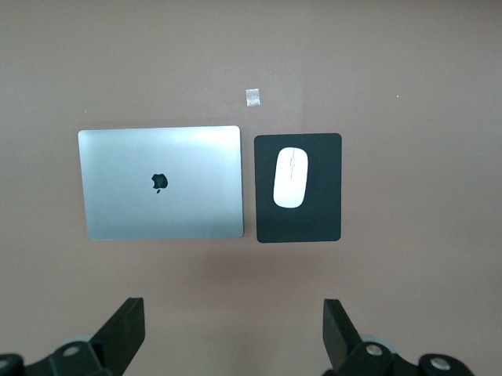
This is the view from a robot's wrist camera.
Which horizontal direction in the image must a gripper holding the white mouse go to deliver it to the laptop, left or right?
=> left
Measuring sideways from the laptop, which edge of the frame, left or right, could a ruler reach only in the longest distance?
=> right
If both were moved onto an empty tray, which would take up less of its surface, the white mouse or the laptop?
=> the white mouse
